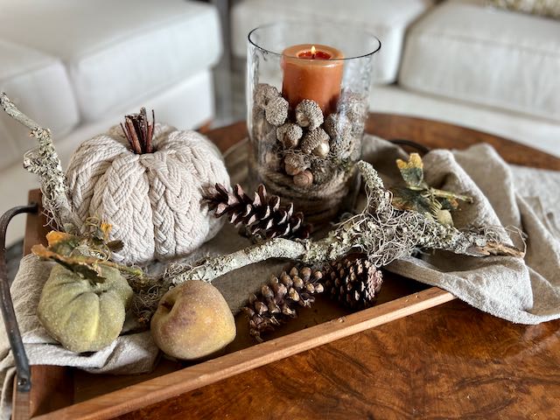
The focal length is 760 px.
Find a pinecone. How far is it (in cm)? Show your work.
Location: (257, 213)
Endpoints: (205, 193), (310, 232)
Span in pixels = √((310 − 205)² + (232 − 193)²) = 112 px
Physical span ≈ 12.1 cm
Distance = focal length × physical span / span in pixels = 760 × 12.1 / 112 = 82.1 cm
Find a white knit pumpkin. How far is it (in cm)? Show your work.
Location: (149, 192)
Endpoints: (66, 174), (220, 221)
Span in pixels = √((220 − 66)² + (221 − 174)²) = 161 px
Physical span ≈ 16.9 cm
Distance = focal length × physical span / span in pixels = 760 × 16.9 / 161 = 79.8 cm
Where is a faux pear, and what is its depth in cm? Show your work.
Location: (192, 321)
Endpoints: (151, 334), (229, 310)
Span in pixels = √((229 − 151)² + (334 − 310)²) = 82 px
Physical span ≈ 7.7 cm
Distance = focal length × physical span / span in pixels = 760 × 7.7 / 82 = 71.4 cm
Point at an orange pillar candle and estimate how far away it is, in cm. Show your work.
Location: (312, 75)
Endpoints: (296, 45), (332, 112)
Span in pixels = √((332 − 296)² + (112 − 45)²) = 76 px
Physical span ≈ 8.3 cm
Distance = focal length × physical span / span in pixels = 760 × 8.3 / 76 = 83.0 cm
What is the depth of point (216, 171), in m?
0.835
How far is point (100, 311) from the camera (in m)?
0.705
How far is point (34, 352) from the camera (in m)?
0.696
